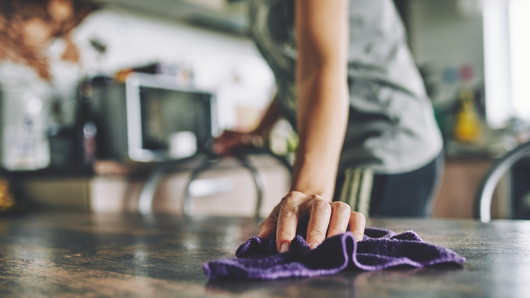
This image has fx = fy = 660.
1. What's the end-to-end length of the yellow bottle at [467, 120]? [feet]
About 0.7 feet
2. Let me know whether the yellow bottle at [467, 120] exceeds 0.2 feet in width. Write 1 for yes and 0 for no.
1
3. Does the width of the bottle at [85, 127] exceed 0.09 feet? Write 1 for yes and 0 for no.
1
